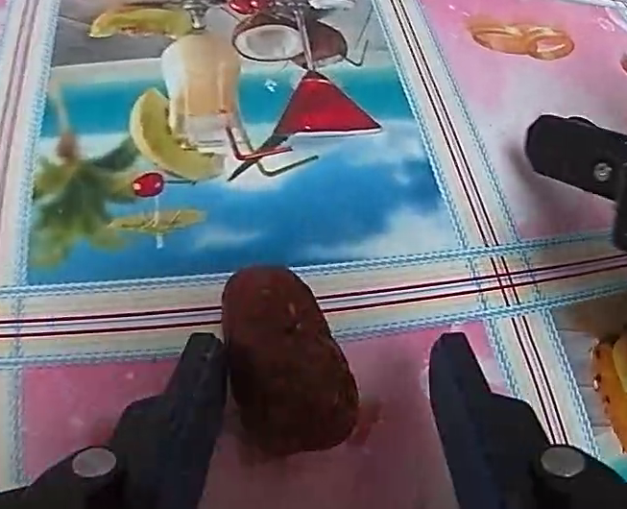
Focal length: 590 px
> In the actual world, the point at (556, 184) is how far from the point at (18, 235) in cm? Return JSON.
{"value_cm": 17.1}
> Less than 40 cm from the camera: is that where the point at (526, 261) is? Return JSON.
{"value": true}
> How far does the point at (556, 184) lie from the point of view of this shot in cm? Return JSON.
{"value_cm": 19.0}
